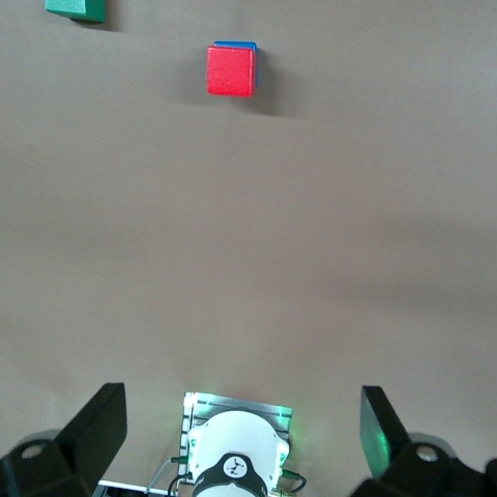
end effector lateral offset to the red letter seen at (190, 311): No red letter visible
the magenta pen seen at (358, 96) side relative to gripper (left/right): Magenta pen not found
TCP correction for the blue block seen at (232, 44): 3.6 cm left and 26.8 cm up
